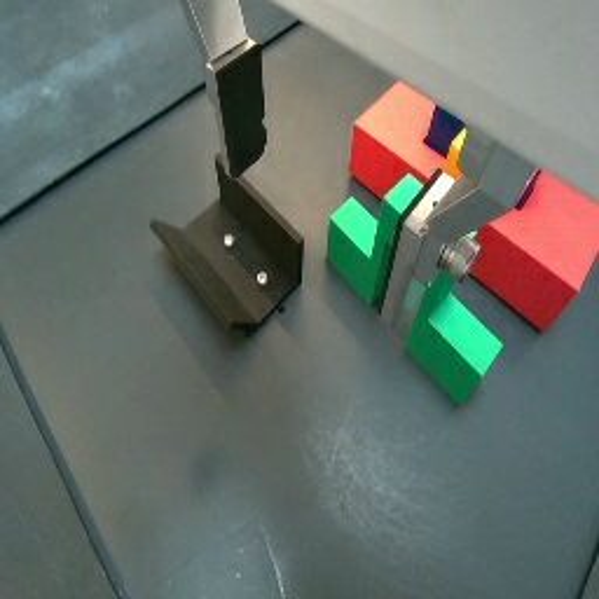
Prompt: Range to point (78, 405)?
Response: 0.305 m.

Prompt: Please report the distance between the lens and point (104, 359).
Response: 0.323 m.

Prompt: If you measured straight from the fixture @ (230, 263) to point (125, 518) with a ruler, what would you get?
Response: 0.185 m.

Prompt: How far does the fixture @ (230, 263) lie from the point of view of this shot?
Response: 0.359 m.

Prompt: Please tell me the depth of point (125, 518) as seen from the camera.
Response: 0.268 m.

